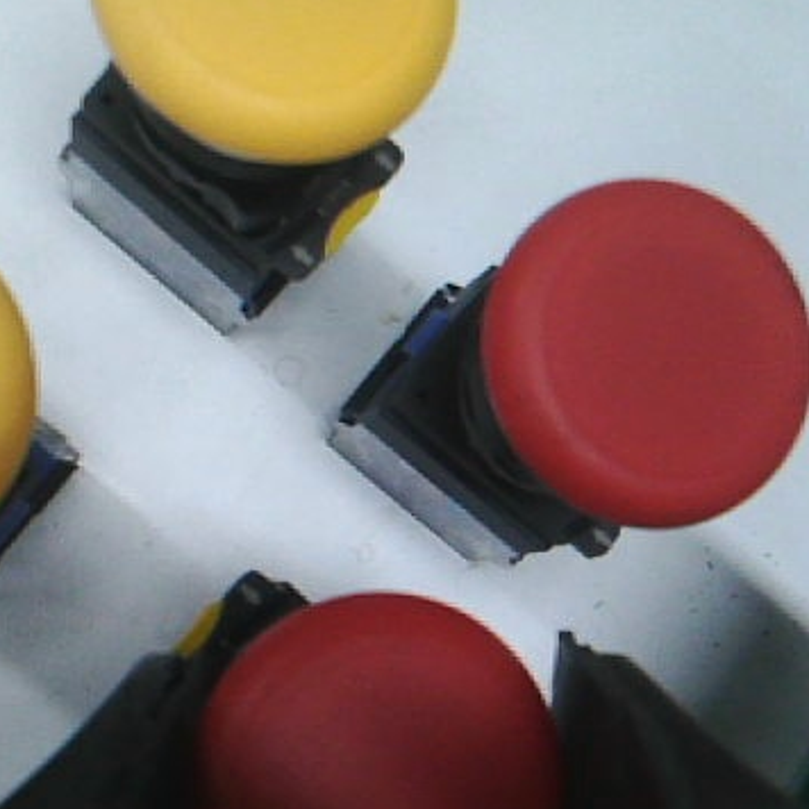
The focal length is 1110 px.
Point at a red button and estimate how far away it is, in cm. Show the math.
Pixel: (644, 330)
Endpoints: (527, 231), (769, 474)
Size in the image = √((769 − 527)² + (474 − 231)²) = 343 px
Real size ≈ 3.8 cm
Depth = focal length × real size / size in the image = 1110 × 3.8 / 343 = 12.3 cm
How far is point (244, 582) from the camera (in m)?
0.17
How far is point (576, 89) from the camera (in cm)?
20.6
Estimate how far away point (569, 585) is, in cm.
19.5
